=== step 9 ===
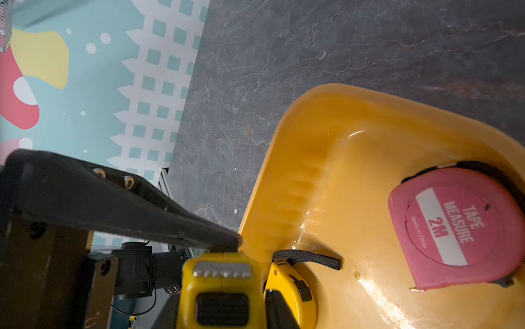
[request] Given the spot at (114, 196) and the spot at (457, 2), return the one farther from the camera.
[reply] The spot at (457, 2), it's more distant.
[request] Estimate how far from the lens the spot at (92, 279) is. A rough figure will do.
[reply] Somewhere near 12 cm.
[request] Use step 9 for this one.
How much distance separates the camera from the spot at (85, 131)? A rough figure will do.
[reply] About 57 cm.
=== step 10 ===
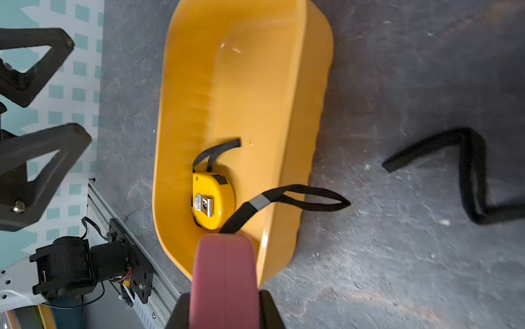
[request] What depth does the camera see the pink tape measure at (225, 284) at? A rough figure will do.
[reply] Somewhere near 8 cm.
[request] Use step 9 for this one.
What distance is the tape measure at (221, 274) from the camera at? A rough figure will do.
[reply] 7 cm from the camera.
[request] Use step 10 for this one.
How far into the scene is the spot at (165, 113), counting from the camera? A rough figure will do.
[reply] Roughly 26 cm.
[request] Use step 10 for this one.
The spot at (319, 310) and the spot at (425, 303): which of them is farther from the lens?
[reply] The spot at (319, 310) is further.
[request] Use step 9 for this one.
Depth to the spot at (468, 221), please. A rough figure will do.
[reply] The spot at (468, 221) sits about 15 cm away.
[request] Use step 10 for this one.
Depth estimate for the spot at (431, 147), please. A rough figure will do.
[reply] Close to 17 cm.
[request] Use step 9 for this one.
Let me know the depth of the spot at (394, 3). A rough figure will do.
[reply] The depth is 23 cm.
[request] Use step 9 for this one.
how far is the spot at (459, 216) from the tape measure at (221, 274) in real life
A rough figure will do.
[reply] It's about 14 cm.
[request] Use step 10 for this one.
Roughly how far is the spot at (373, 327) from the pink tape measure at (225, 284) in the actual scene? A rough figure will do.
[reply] The distance is about 17 cm.
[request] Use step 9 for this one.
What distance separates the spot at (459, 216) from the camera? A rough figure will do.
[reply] 16 cm.
